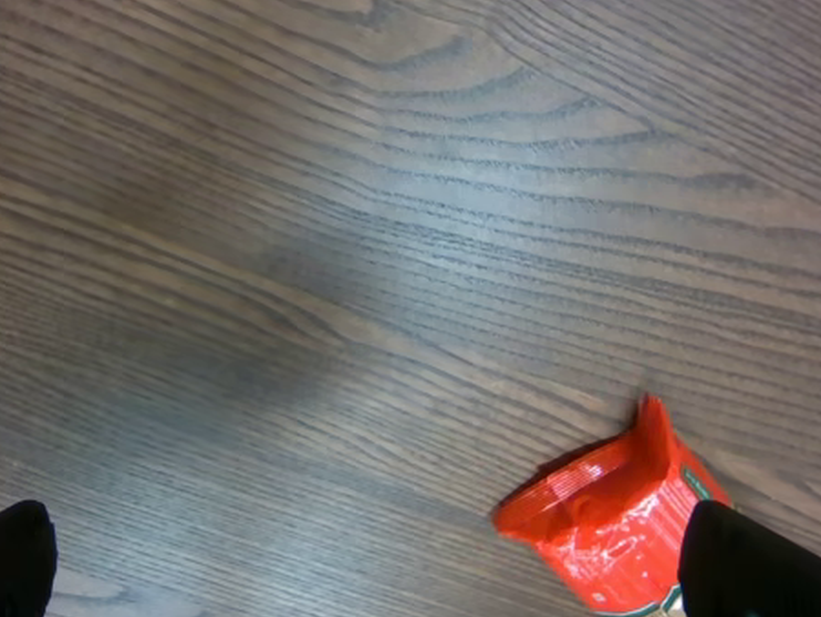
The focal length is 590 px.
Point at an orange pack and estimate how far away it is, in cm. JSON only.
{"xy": [601, 513], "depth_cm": 26.6}
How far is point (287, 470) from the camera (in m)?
0.274
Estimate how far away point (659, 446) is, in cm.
26.7
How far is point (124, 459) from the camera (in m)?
0.266
